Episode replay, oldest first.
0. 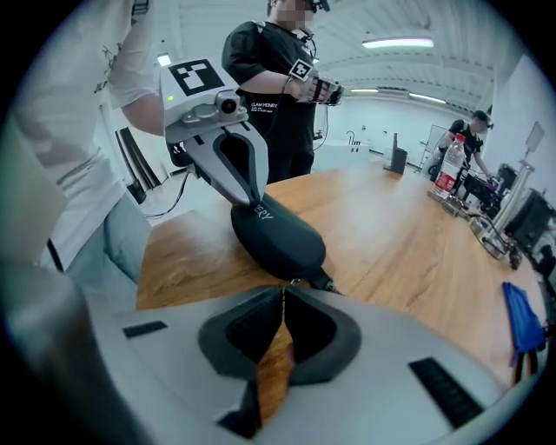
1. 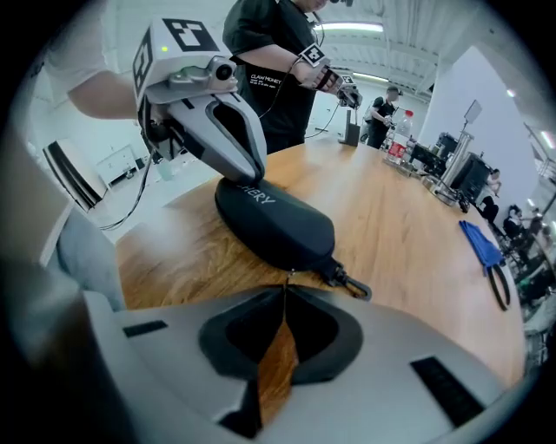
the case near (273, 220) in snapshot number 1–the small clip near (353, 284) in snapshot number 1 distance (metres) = 0.099
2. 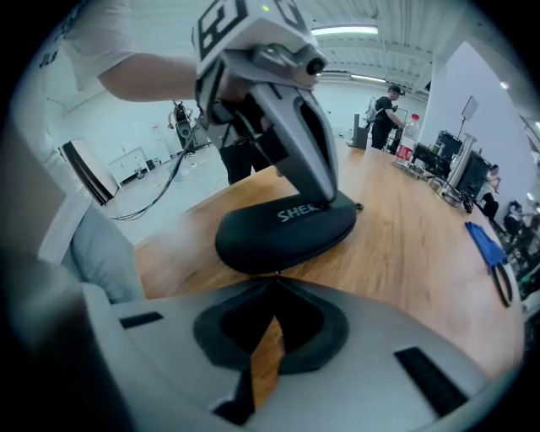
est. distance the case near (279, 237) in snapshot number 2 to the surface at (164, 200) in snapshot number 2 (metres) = 2.475
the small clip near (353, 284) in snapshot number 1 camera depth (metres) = 0.112
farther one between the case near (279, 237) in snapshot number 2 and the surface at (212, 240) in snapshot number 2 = surface at (212, 240) in snapshot number 2
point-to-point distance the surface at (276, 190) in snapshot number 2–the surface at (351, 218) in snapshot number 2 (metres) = 0.145
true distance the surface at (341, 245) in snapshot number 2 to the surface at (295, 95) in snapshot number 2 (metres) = 0.158
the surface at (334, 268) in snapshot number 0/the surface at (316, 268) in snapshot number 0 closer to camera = surface at (316, 268) in snapshot number 0
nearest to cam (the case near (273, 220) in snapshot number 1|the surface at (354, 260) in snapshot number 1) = case near (273, 220) in snapshot number 1
